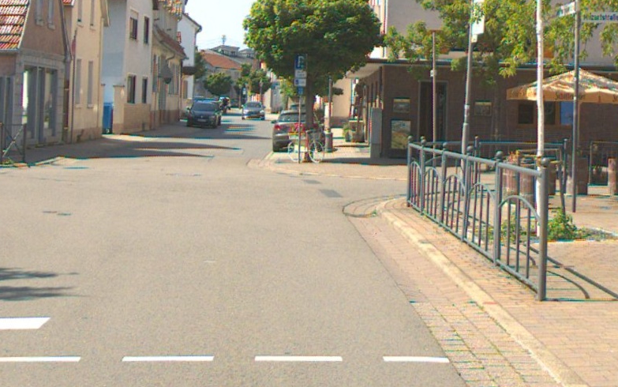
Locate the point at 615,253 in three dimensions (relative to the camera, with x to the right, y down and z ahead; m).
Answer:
(2.99, 0.56, 12.52)

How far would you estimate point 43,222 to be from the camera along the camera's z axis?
56.0 ft

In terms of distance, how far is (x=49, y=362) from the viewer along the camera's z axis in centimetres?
735

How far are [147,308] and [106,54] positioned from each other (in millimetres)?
47869

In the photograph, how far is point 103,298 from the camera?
9.93m

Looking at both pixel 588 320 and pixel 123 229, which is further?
pixel 123 229

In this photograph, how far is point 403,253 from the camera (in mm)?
13672

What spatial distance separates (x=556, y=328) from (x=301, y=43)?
28.2 metres

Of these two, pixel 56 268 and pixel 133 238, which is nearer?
pixel 56 268

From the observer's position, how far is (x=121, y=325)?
855 cm

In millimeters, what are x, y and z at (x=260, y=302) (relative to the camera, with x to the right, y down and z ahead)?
(-374, 784, 9779)

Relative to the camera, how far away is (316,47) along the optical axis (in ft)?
119

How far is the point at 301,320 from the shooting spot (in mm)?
8861

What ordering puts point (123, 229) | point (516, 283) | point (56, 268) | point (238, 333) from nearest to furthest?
point (238, 333) < point (516, 283) < point (56, 268) < point (123, 229)

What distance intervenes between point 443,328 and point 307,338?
986mm

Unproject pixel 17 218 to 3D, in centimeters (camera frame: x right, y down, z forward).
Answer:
(-401, 32, 1766)

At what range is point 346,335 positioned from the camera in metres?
8.34

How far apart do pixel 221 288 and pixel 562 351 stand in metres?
3.50

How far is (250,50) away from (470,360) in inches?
1219

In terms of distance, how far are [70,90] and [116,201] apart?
24.5 metres

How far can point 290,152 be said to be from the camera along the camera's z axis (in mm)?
38149

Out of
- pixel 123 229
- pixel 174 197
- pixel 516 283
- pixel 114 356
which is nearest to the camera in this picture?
pixel 114 356
